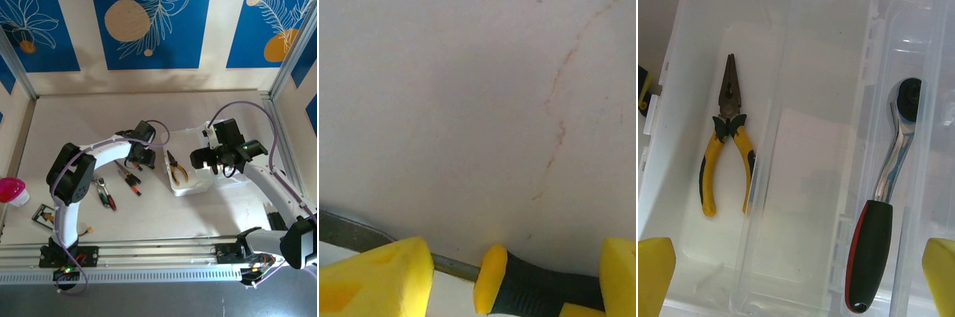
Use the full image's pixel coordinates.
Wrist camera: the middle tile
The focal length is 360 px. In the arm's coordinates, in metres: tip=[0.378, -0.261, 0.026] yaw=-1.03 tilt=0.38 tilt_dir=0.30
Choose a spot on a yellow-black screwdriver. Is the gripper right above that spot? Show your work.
Yellow-black screwdriver: pixel (533, 286)
Going straight down, the gripper lands at: (510, 247)
Offset right in the image: about 0.005 m
Offset up in the image: about -0.010 m
Image right, in the arm's axes = (cos(yaw), sin(yaw)) = (cos(-1.03), sin(-1.03)) = (0.515, -0.857)
Image up, in the arm's axes = (-sin(yaw), cos(yaw)) = (0.857, 0.515)
Move = offset right * image right + offset up * image up = 0.005 * (0.515, -0.857) + (-0.010) * (0.857, 0.515) = (-0.006, -0.009) m
Goal = tip + move = (0.378, -0.261) + (-0.006, -0.009) = (0.372, -0.270) m
Length of the move = sqrt((-0.006)^2 + (-0.009)^2) = 0.011 m
Lined up (within 0.02 m)? 0.011 < 0.02, so yes
